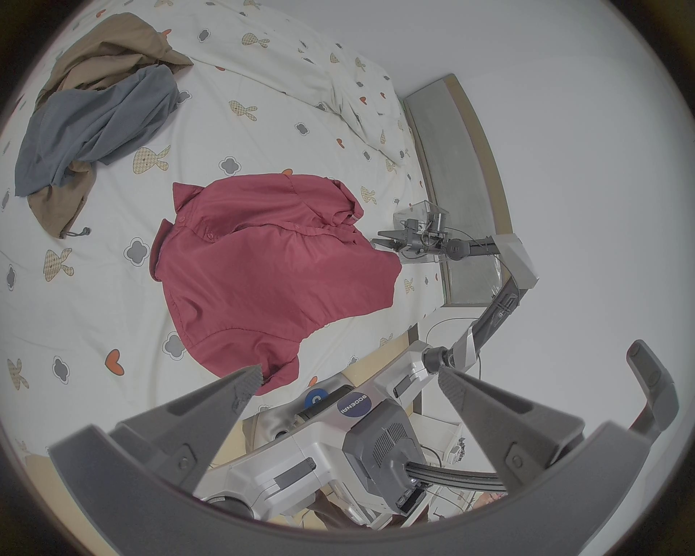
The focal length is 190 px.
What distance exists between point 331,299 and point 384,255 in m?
0.203

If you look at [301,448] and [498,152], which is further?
[498,152]

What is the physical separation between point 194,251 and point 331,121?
24.02 inches

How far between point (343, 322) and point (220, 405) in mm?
456

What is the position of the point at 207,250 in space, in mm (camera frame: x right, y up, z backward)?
(-214, 42, -246)

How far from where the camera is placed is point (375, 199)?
649mm

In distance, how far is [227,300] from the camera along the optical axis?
26.4cm

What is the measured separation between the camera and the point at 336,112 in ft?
1.730

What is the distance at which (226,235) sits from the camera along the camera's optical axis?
11.04 inches

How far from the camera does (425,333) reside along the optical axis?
1.310 metres

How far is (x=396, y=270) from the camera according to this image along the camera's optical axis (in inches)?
23.74

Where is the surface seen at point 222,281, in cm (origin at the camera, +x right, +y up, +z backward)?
(-19.5, -0.5, -26.0)

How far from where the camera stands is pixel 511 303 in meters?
0.368

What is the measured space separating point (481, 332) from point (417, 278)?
1.395 ft

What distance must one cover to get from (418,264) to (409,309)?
0.724ft

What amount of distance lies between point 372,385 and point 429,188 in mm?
1134

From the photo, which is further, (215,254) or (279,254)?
(279,254)

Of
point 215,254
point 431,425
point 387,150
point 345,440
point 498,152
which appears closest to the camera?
point 215,254

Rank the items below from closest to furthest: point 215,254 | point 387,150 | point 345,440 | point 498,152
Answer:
point 215,254, point 345,440, point 387,150, point 498,152

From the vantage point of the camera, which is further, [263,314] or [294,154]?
[294,154]

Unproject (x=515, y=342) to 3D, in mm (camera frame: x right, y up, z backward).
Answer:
(998, -382, -845)

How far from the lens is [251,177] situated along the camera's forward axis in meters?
0.313

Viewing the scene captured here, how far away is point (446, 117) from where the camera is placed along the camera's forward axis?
849 millimetres
